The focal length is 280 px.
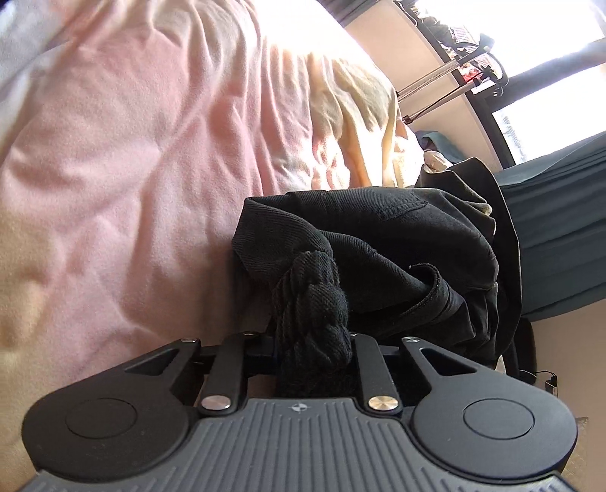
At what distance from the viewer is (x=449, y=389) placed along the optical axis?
61mm

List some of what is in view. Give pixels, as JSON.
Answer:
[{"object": "ribbed waistband", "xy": [311, 303]}]

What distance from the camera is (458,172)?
1.295 feet

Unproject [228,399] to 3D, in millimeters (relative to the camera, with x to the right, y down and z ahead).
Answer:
(-17, 36, 62)

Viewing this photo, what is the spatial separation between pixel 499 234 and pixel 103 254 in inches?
20.27

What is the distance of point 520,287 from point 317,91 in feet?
1.46

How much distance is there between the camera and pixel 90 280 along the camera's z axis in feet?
0.34

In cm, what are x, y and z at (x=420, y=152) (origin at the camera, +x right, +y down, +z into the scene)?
(22.9, -19.2, 47.7)

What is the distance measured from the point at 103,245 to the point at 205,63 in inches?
5.89

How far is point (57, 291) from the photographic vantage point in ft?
0.29

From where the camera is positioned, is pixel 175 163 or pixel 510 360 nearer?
pixel 175 163

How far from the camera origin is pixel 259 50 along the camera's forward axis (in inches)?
9.26

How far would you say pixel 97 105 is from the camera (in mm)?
102

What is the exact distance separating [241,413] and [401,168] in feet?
1.42

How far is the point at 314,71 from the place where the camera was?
12.60 inches

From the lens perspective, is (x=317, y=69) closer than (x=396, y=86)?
Yes

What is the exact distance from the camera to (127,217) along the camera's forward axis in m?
0.13

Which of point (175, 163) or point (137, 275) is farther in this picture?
point (175, 163)
